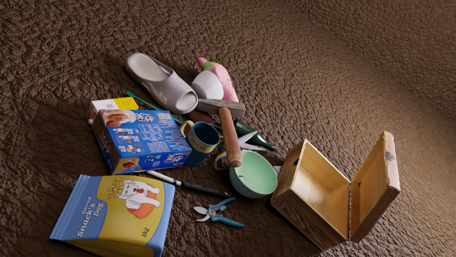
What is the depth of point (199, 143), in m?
0.875
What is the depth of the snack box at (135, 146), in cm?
83.5
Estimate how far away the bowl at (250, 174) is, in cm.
95.6
